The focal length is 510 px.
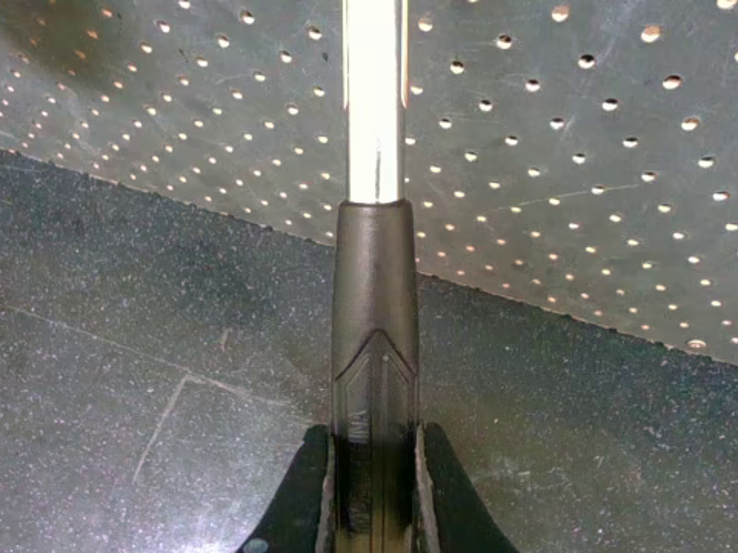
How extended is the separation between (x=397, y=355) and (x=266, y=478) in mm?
194

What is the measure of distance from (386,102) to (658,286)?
0.673ft

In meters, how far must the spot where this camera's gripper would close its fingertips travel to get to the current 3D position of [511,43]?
0.131

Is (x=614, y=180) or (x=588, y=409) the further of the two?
(x=588, y=409)

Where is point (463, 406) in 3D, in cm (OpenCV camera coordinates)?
(5.0, 6.8, 26.2)

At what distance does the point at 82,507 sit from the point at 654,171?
29.4 cm

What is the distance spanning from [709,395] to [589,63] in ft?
0.658

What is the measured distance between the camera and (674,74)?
5.96 inches

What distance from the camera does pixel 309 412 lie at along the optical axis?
0.860 ft

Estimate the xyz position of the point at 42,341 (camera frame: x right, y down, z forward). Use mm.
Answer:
(-182, 36, 280)

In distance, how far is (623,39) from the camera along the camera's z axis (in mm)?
149

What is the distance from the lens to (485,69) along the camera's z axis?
17.1 centimetres

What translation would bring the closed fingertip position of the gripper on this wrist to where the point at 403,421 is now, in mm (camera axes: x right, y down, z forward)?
(5, -6, -12)

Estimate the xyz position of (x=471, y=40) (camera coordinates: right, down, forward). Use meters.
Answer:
(0.033, -0.077, 0.164)

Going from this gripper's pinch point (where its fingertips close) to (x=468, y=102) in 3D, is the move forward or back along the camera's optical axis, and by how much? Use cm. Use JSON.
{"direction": "forward", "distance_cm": 8.5}

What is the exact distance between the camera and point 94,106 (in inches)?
10.31

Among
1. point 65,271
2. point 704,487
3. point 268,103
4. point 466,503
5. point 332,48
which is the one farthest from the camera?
point 65,271

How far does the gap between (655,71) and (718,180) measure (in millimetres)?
52

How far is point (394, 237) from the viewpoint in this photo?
84mm

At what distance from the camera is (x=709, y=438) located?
0.254 m

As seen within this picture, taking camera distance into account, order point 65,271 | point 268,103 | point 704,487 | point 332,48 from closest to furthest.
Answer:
point 332,48
point 268,103
point 704,487
point 65,271

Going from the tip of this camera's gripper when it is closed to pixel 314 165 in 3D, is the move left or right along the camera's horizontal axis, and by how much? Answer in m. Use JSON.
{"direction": "left", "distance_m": 0.027}

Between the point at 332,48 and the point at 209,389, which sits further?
the point at 209,389

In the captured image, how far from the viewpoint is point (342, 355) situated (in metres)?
0.086

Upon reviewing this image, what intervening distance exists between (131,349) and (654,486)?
281mm

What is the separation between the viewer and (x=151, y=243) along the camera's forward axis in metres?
0.305

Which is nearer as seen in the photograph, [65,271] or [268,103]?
[268,103]
